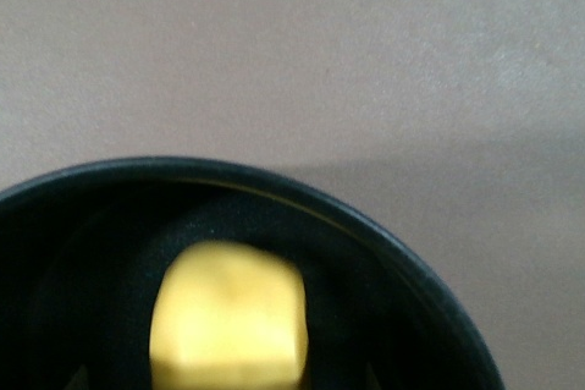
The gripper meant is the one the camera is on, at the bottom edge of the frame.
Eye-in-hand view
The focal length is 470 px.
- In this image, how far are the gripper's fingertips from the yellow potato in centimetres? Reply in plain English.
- Straight-line range from the fingertips to the yellow potato: 2.5 centimeters.
